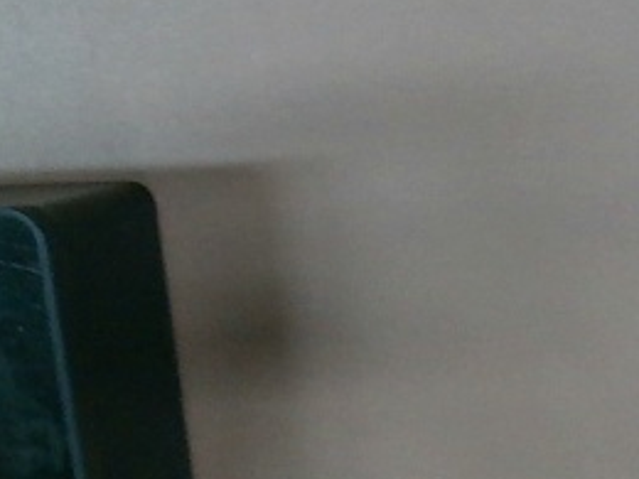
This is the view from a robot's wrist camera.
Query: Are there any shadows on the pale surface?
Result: Yes, soft ones.
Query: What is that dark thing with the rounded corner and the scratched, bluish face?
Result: It's a dark, box-shaped object, though only part of it is in view, so I can't say exactly what it is.
Query: Estimate depth: the surface at x=77, y=268. Report lengths in centimetres. Digits only.
Result: 36.2
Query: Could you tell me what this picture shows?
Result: It shows part of a dark, boxy object with a rounded corner against a plain, greyish-beige surface with soft shadows.
Query: What's the depth to the box at x=126, y=445, in centimetres? Digits only.
Result: 40.0
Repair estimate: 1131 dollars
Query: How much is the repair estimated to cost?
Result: The repair is estimated to cost 1131 dollars.
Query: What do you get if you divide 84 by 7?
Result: 84 divided by 7 is 12.
Query: Give me the direct distance from the surface at x=77, y=268 to the box at x=126, y=445. Report lengths in centimetres. Digits only.
Result: 8.3
